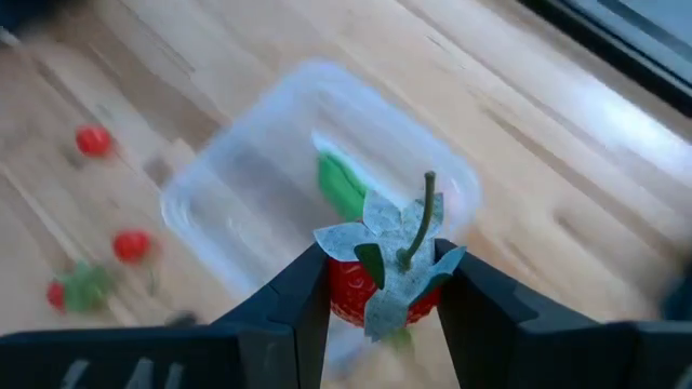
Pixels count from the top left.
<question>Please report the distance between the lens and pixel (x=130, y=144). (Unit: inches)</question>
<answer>Pixel (x=130, y=144) sits about 13 in away.</answer>
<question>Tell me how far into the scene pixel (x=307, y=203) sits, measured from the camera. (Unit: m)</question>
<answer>It's 0.31 m away.</answer>
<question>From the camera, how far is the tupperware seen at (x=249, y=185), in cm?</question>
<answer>Somewhere near 31 cm.</answer>
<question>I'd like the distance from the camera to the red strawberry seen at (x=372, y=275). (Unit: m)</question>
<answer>Depth: 0.09 m.</answer>
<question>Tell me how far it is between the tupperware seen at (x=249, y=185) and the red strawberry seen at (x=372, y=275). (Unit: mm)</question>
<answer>That's roughly 244 mm.</answer>
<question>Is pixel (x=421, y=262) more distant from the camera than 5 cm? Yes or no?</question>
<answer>Yes</answer>
